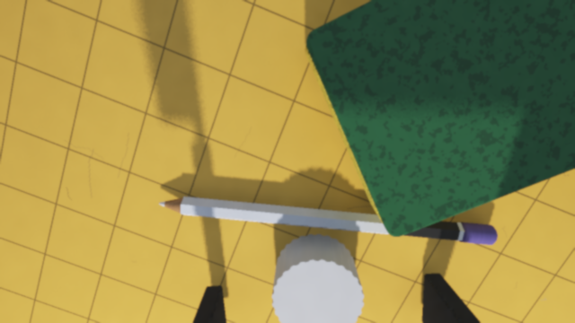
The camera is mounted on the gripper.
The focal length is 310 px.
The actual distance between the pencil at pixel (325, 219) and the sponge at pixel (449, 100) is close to 0.06 m.
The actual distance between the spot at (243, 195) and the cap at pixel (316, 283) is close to 0.05 m.
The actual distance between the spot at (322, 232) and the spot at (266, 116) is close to 0.06 m.
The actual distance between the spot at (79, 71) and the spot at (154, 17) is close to 0.04 m.
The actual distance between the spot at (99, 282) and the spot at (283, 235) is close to 0.09 m.
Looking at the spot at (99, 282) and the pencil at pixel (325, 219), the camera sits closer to the pencil at pixel (325, 219).
